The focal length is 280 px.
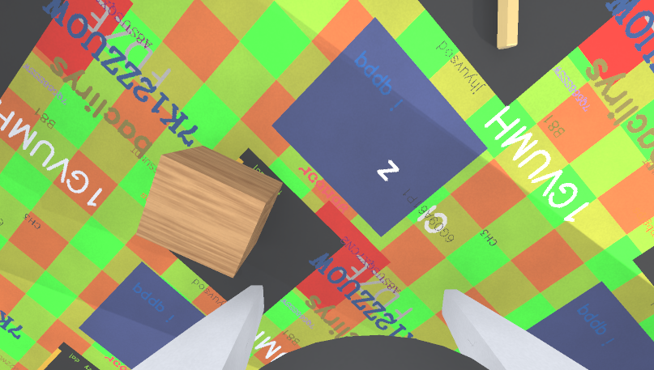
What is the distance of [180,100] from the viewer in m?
0.121

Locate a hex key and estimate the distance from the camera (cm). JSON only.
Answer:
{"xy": [507, 18], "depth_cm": 10.2}

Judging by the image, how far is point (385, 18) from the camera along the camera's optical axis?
4.32 inches

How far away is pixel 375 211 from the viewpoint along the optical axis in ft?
0.424

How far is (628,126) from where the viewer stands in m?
0.115

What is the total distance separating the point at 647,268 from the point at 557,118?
8.4 cm

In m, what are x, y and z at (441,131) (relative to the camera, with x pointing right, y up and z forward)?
(0.049, 0.023, 0.119)

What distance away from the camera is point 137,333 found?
0.500 feet

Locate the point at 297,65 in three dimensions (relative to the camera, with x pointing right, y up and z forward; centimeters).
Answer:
(-1.2, 5.0, 11.5)

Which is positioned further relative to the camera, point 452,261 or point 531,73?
point 452,261

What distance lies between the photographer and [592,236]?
127mm

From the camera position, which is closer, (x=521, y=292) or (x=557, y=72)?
(x=557, y=72)

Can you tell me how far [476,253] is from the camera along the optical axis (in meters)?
0.132

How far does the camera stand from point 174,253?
139 millimetres

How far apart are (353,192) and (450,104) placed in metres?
0.055

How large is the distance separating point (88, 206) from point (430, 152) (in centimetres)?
16.4

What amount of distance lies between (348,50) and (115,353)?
201mm

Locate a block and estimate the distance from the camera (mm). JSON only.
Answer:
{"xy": [207, 207], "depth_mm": 100}
